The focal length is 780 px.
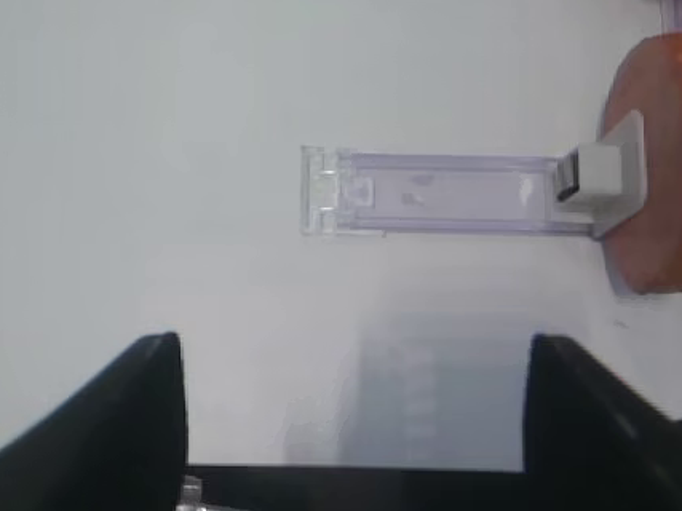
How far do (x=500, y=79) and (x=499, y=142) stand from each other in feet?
0.100

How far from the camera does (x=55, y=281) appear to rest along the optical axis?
1.093ft

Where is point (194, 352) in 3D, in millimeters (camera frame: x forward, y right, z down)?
(328, -60, 39)

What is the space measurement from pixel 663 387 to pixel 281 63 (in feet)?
0.701

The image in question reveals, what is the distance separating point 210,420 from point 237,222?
3.21 inches

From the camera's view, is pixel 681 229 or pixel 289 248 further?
pixel 289 248

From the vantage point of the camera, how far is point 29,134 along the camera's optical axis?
13.50 inches

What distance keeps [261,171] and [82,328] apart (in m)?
0.098

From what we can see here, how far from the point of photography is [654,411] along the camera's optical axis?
3.66 inches

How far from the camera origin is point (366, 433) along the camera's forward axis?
0.322 metres

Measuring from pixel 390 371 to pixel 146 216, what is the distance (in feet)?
0.403

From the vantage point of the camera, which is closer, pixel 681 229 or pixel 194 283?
pixel 681 229

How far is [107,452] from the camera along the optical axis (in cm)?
8.8

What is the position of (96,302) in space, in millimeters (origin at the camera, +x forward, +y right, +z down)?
(332, -102, 19)

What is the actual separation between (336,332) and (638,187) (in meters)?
0.132

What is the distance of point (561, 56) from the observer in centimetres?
35.0

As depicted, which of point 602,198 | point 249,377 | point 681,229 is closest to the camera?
point 681,229

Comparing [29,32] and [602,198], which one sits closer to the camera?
[602,198]

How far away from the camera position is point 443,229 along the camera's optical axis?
1.101 feet

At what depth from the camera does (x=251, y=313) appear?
331mm

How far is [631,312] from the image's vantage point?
0.332m

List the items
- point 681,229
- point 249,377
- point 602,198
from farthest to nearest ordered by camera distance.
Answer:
point 249,377
point 602,198
point 681,229

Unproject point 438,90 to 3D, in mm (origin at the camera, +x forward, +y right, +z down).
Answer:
(347, 44, -74)
